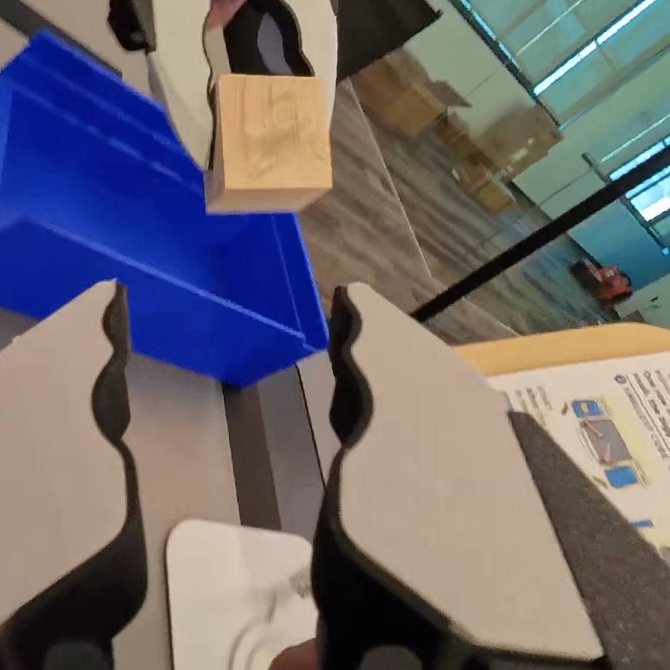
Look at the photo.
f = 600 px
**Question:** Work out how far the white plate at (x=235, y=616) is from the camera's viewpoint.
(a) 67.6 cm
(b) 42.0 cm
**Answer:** (b)

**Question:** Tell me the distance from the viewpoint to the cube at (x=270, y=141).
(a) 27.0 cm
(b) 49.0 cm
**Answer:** (a)

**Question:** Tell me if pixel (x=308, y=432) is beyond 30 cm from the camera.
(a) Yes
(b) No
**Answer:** (a)

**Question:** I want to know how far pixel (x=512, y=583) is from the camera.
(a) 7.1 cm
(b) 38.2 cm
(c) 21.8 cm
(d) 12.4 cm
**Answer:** (a)

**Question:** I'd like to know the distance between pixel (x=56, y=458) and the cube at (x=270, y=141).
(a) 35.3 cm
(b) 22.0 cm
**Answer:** (b)

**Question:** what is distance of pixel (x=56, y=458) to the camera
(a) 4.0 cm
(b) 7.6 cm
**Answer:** (b)

